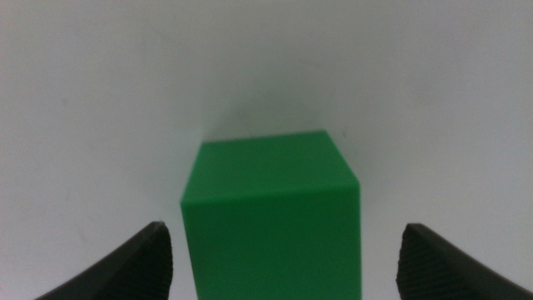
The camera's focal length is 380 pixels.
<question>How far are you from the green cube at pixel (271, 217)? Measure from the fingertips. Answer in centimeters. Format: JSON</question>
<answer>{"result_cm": 2.1}</answer>
